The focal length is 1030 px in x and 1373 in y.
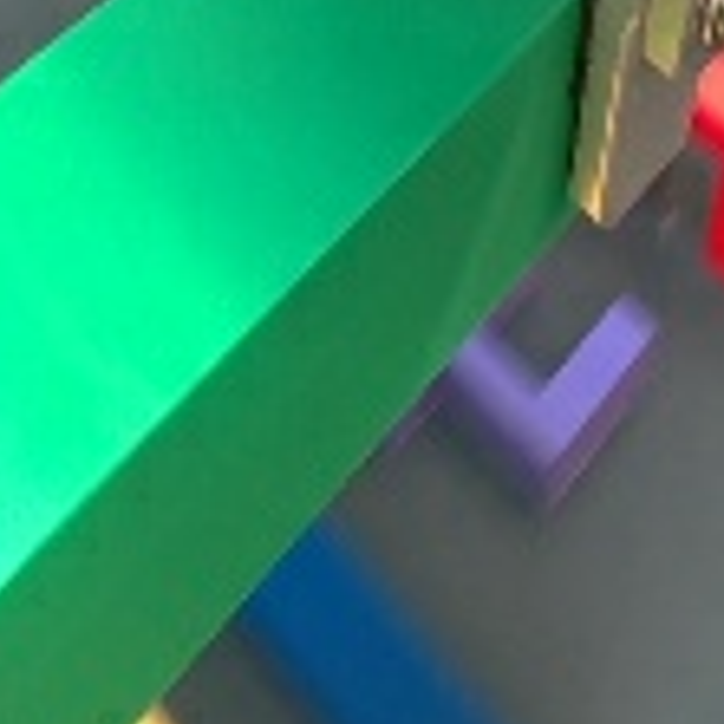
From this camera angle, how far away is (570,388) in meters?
0.419

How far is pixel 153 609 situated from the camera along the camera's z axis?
0.393 feet

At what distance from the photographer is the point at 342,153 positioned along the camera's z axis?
0.377ft

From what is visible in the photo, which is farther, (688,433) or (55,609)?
(688,433)

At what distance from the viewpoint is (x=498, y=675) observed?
15.79 inches

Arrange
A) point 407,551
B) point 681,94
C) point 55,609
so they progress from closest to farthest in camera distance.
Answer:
point 55,609
point 681,94
point 407,551

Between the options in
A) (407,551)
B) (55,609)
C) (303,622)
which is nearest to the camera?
(55,609)

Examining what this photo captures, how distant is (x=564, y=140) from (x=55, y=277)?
7.0 cm

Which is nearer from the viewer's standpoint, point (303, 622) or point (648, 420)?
point (303, 622)

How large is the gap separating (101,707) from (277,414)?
3.3 cm

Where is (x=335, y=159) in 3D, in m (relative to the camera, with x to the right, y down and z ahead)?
(-0.003, -0.017, 0.115)

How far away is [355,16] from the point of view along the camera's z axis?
0.123 meters

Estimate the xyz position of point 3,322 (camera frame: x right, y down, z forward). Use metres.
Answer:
(-0.036, -0.003, 0.108)

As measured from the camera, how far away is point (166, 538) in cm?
11.4

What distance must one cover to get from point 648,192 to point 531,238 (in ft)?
1.228

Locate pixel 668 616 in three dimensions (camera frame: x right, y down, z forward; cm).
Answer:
(12.2, 7.6, 40.5)

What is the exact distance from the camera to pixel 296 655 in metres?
0.373

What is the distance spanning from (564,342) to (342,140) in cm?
36.3

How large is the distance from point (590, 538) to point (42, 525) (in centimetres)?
35.0

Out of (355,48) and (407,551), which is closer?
(355,48)

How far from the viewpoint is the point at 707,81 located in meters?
0.437

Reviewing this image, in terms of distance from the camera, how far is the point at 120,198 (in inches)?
4.47

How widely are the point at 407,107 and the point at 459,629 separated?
1.024 feet
